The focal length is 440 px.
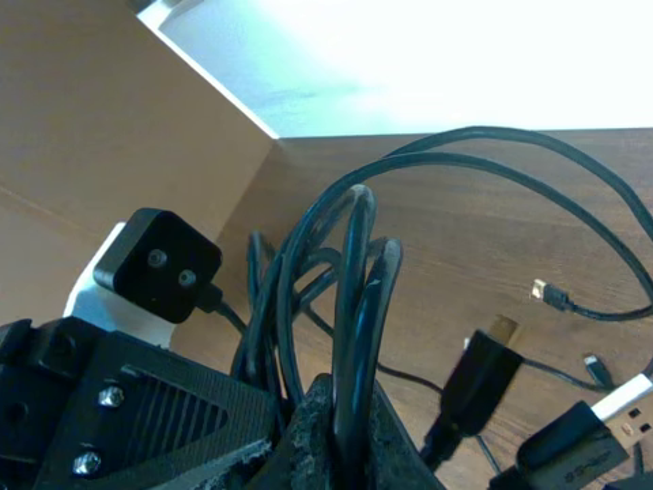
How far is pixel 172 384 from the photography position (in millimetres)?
156

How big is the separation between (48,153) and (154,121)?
20.8cm

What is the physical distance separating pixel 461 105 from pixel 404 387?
41.8cm

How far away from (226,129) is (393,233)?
55.0 centimetres

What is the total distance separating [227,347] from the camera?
0.844 metres

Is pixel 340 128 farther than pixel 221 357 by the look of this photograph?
Yes

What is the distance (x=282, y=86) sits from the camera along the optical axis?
882 mm

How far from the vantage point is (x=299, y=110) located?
3.098ft

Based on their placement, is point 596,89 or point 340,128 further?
point 340,128

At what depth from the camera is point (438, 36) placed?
55.4cm

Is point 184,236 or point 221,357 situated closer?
point 184,236

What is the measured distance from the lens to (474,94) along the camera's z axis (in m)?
0.620

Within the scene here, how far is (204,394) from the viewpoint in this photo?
5.89 inches

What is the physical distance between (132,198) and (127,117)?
0.533 feet

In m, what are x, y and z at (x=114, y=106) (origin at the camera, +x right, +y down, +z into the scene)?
(-0.420, -0.275, 0.900)

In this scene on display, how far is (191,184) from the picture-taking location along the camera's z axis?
3.349 ft

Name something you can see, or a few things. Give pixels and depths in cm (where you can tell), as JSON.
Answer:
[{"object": "silver-tipped flat plug", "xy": [608, 407]}, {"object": "small metal-tipped plug", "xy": [547, 289], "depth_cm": 49.7}, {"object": "black USB plug", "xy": [479, 374]}]

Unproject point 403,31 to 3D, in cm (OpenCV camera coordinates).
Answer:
(10.3, -28.5, 58.2)
